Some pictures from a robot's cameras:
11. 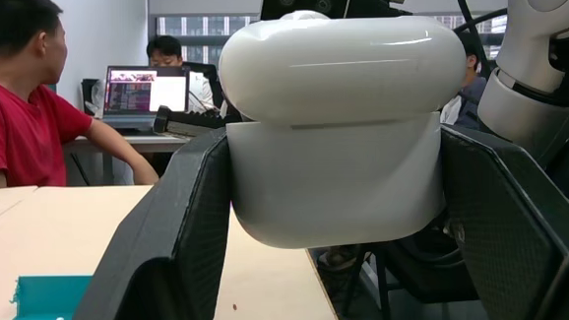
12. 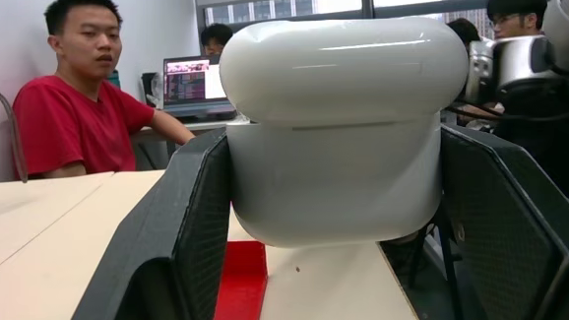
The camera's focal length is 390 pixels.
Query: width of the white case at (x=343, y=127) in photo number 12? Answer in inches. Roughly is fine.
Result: 2 in.
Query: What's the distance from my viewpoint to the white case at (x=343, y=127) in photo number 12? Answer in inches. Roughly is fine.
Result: 3 in.
